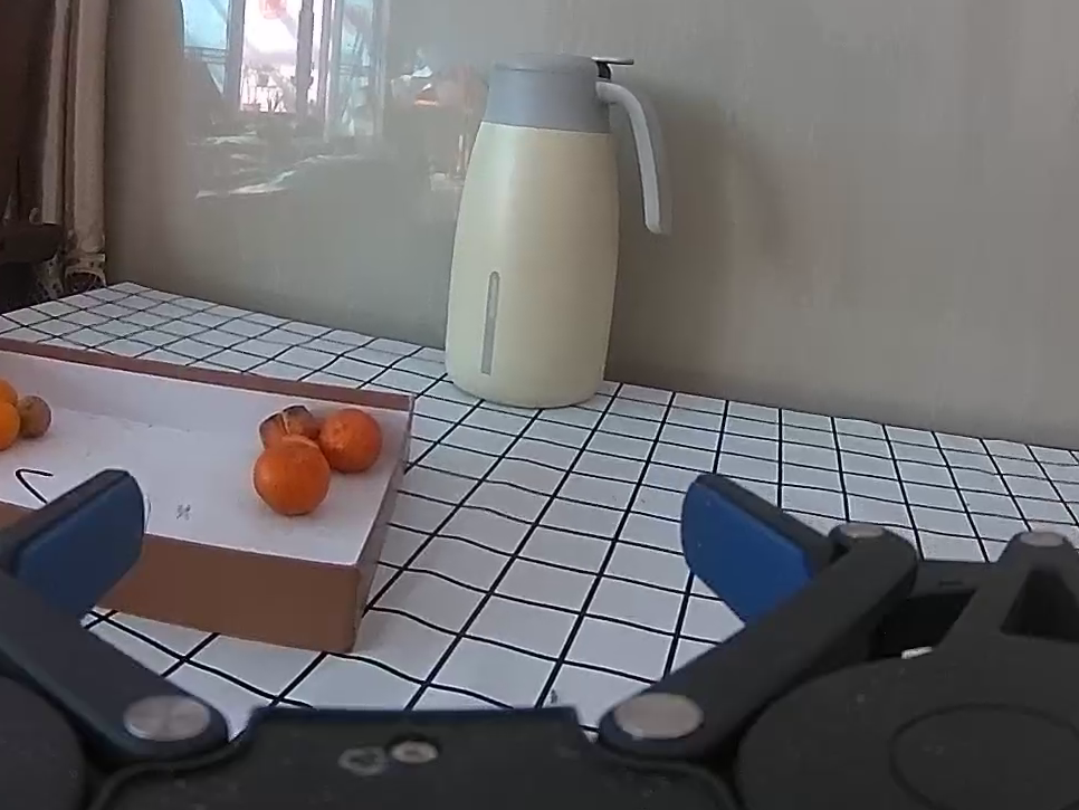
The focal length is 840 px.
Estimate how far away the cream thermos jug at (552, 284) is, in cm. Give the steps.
Real size ≈ 26.9 cm
Opposite edges: (535, 408), (586, 56)
Apparent size = sqrt((586 - 535)^2 + (408 - 56)^2) = 356 px
Distance = focal length * real size / apparent size = 840 * 26.9 / 356 = 63.5 cm
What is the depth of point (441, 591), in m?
0.387
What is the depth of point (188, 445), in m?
0.519
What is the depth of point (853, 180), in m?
0.632
